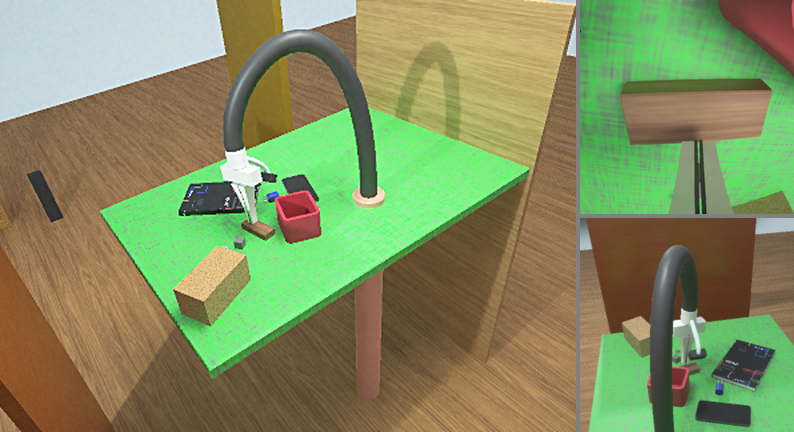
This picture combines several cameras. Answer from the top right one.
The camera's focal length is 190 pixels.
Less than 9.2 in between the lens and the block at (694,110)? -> Yes.
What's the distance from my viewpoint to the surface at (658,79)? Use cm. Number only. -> 12.1
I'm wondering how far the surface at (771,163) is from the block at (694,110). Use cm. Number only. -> 12.1
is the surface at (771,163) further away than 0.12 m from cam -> Yes.
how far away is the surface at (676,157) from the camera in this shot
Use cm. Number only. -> 15.8
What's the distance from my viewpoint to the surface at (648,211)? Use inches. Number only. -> 8.1
